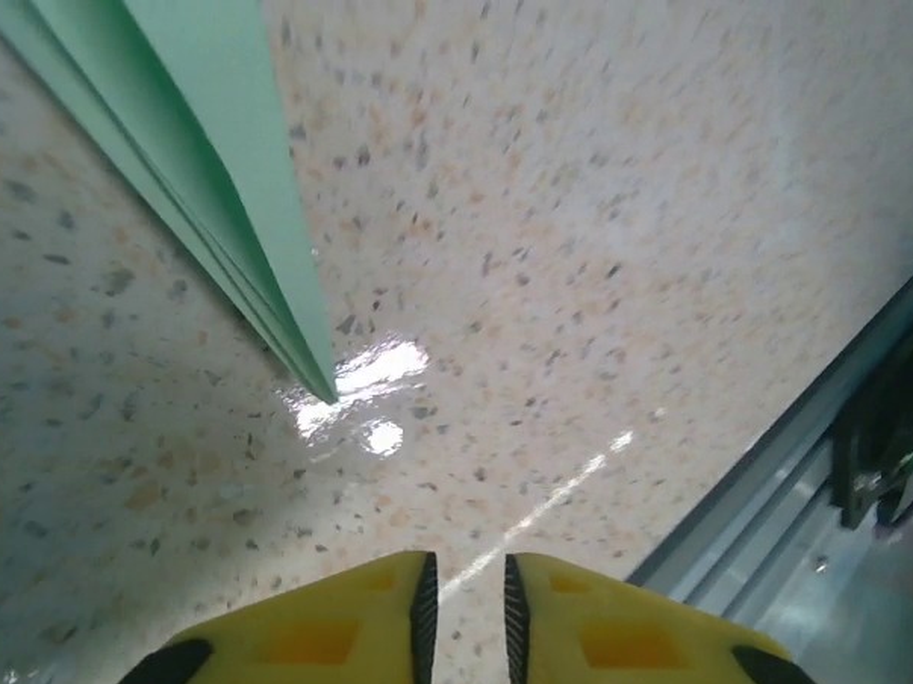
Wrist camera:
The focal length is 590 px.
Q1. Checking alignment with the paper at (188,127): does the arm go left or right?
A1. Left for the paper at (188,127).

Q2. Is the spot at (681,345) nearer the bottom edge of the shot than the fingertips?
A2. No.

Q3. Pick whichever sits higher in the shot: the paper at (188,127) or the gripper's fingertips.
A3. In the shot, the paper at (188,127) appears higher than the gripper's fingertips.

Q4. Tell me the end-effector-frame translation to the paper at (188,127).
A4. The gripper should go 1.7 inches to the left, 2.5 inches up and 1.0 inches forward.

